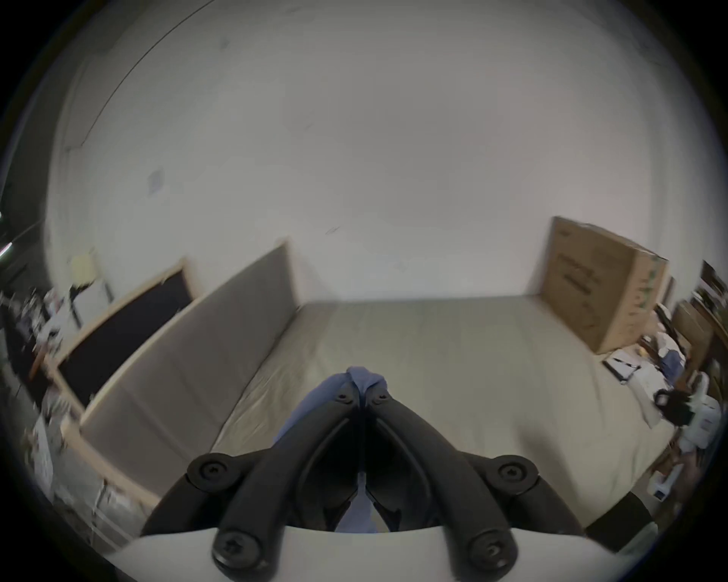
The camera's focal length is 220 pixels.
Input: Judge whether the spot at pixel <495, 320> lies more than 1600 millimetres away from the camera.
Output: no
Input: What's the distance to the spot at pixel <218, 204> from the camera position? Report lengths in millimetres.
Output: approximately 1038 millimetres
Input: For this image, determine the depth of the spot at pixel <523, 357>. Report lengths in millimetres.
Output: approximately 674 millimetres
